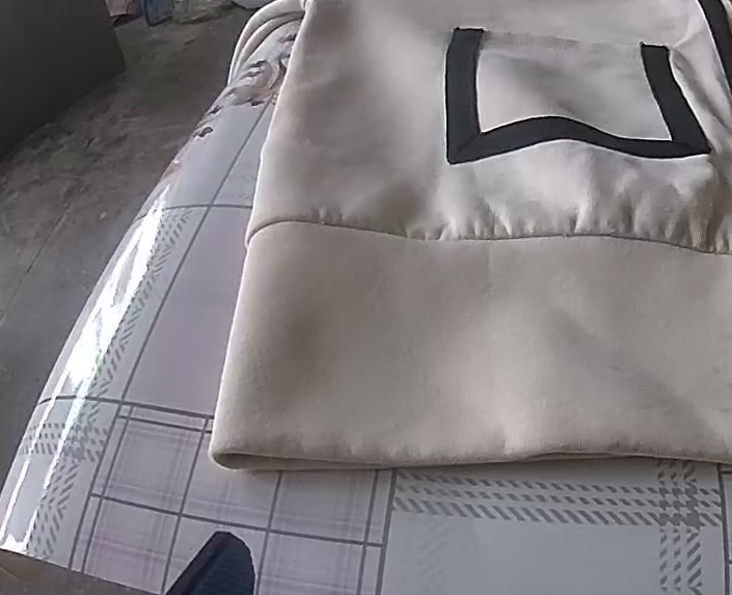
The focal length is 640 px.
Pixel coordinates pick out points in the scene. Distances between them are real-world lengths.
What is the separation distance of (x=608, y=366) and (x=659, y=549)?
6.3 centimetres

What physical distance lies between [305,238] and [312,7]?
0.609ft

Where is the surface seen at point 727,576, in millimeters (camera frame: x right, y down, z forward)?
(104, 83, 153)

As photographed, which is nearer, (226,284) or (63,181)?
(226,284)

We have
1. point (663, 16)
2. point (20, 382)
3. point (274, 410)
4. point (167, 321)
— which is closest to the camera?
point (274, 410)

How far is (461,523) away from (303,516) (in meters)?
0.05

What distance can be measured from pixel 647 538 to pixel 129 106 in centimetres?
142.0

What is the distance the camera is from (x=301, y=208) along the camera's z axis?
0.25 m

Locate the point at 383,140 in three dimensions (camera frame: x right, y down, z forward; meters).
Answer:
(0.006, -0.069, 0.277)

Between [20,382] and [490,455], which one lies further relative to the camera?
[20,382]

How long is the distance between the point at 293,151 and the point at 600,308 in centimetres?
14.7

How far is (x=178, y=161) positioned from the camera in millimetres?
316

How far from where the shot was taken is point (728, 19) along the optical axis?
0.33 meters

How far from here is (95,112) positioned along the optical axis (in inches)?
53.23

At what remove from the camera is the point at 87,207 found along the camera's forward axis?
1127 millimetres

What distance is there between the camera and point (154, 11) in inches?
64.30

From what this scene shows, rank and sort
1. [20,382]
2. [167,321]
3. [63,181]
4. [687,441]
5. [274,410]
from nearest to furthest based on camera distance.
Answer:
[687,441] < [274,410] < [167,321] < [20,382] < [63,181]

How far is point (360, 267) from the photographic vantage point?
0.23 meters

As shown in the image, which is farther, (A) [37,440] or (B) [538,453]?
(A) [37,440]

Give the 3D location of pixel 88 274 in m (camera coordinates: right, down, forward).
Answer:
(-0.474, -0.047, 1.012)

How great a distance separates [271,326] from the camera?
220mm

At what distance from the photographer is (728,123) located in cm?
26.6

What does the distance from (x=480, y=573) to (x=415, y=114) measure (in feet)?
0.66
